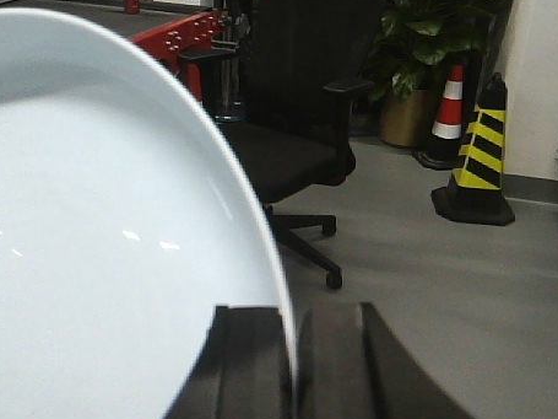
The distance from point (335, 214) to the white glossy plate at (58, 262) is 2.36 meters.
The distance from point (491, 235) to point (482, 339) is 0.71 meters.
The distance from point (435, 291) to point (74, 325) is 1.96 meters.
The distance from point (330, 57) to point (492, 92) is 0.81 meters.
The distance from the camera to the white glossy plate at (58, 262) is 0.17 meters.
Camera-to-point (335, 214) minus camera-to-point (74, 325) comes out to 2.34 meters.
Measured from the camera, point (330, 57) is 1.92 meters away.
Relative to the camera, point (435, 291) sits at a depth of 2.03 meters.
